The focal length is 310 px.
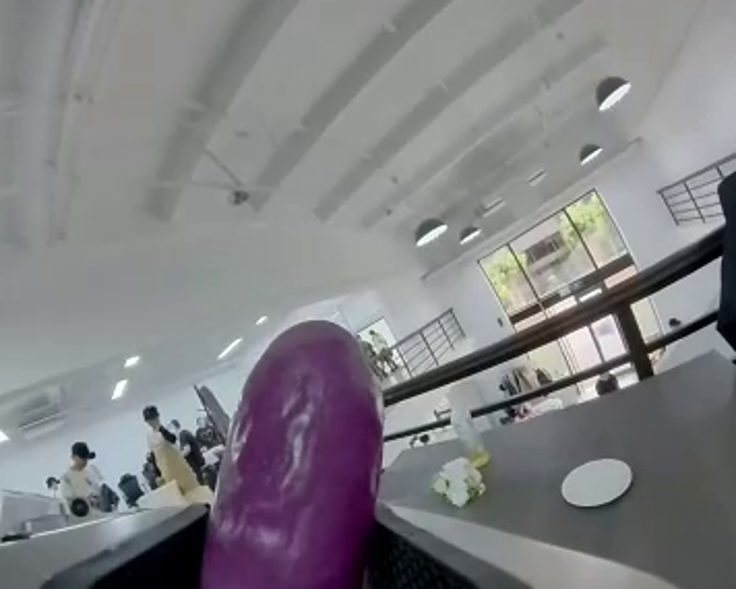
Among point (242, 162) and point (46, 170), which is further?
point (242, 162)

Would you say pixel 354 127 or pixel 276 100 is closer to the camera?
pixel 276 100

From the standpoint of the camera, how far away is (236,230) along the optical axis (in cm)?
378.7

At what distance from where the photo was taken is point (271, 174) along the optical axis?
12.704 feet

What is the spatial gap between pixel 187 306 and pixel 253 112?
6.791 ft

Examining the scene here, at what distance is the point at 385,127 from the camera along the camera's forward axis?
4.260m

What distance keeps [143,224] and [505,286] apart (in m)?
6.982

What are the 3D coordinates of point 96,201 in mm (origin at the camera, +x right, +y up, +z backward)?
(-2397, 995, -2193)

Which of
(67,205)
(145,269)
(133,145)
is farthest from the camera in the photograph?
(145,269)

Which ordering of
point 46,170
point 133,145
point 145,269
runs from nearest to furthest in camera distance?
point 46,170 → point 133,145 → point 145,269

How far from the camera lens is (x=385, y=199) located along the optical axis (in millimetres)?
5710

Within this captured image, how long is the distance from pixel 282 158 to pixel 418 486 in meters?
3.860

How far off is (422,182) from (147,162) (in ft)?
14.337

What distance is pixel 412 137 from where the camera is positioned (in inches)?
173.55

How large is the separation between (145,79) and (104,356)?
221.9 cm

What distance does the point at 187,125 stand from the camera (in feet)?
7.704

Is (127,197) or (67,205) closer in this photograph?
(67,205)

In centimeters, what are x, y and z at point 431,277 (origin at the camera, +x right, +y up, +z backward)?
(146.5, 39.5, -752.5)

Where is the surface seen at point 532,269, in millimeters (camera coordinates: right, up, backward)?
(3659, 625, -7013)

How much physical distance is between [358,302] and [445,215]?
2.775 meters

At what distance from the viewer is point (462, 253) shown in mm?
7189

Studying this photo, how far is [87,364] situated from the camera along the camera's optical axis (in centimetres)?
179.5

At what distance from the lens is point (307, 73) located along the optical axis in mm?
2824
